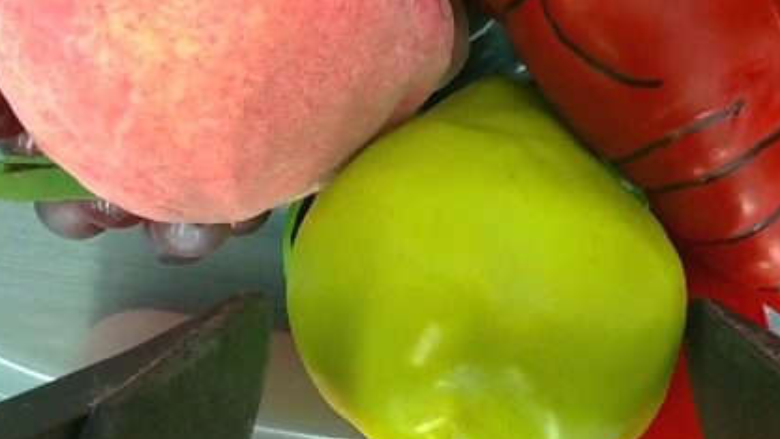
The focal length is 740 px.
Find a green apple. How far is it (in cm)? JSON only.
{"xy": [486, 289], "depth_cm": 11.4}
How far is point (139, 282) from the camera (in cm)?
25.7
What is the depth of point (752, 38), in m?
0.128
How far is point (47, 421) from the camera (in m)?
0.080
